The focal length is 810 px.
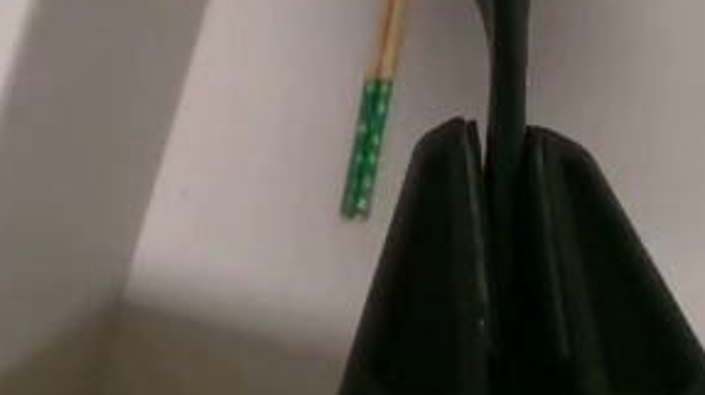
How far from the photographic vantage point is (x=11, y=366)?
34.8 centimetres

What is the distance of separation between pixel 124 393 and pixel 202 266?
0.242ft

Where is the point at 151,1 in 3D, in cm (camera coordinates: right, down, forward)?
(-9.3, -9.2, 38.5)

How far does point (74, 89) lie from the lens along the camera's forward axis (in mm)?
347

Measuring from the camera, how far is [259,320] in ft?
1.369

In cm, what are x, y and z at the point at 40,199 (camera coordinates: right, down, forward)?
(-12.6, 0.1, 34.3)

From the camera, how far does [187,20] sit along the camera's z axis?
42.3cm

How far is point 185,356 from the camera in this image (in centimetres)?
42.0

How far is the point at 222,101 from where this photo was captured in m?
0.434

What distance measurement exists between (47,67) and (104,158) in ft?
0.208

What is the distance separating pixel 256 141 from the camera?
1.410ft

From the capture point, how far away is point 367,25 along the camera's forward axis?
0.427m

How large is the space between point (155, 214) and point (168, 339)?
2.55 inches

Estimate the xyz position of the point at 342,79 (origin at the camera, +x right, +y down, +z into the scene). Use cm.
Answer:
(-0.4, -6.2, 42.6)

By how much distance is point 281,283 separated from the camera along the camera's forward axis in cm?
41.8
